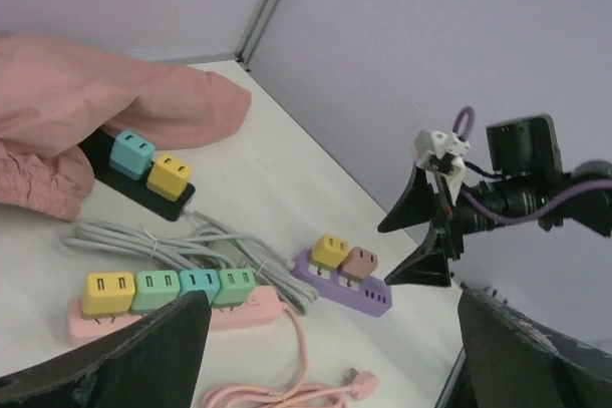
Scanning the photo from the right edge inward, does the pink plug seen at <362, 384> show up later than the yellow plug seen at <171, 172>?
no
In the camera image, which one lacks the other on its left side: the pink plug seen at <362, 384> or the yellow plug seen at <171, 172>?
the yellow plug
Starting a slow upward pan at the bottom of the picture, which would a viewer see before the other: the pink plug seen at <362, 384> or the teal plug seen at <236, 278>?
the pink plug
